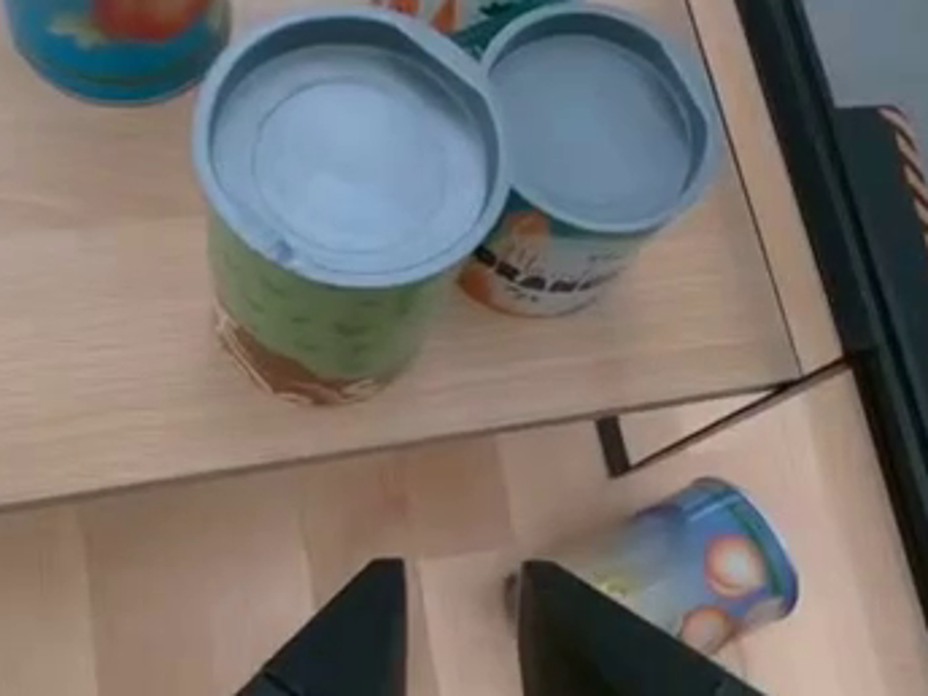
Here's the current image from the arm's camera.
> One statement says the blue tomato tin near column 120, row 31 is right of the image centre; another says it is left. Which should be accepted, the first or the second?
The second.
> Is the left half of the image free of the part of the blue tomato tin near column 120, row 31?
No.
